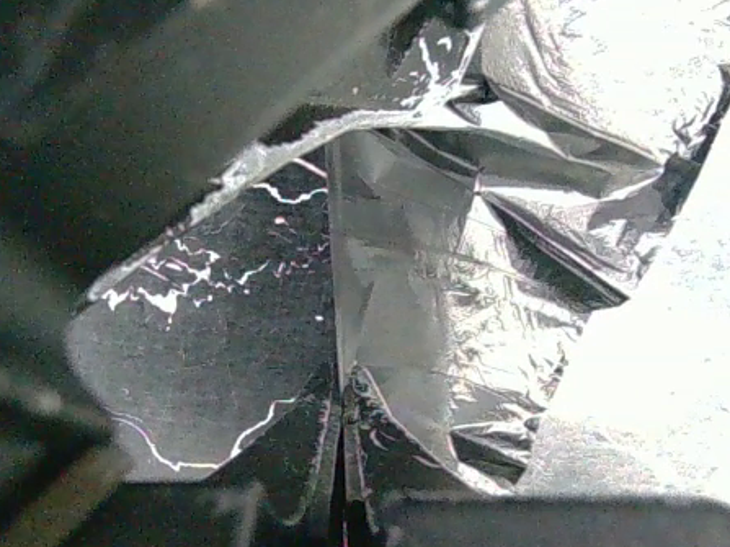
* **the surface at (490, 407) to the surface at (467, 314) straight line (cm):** 3
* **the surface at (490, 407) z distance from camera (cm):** 19
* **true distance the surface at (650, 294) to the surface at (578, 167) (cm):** 4
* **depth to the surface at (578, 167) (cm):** 18
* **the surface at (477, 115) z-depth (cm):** 17
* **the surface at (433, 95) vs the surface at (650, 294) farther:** surface at (650, 294)
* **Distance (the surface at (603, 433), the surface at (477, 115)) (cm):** 11
